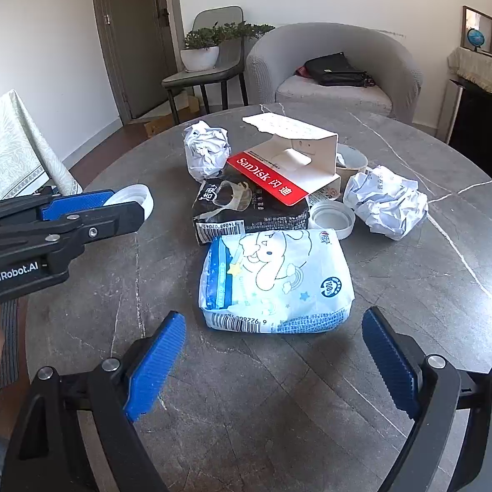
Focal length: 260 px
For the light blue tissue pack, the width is 7.6 cm.
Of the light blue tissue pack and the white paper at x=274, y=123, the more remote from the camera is the white paper.
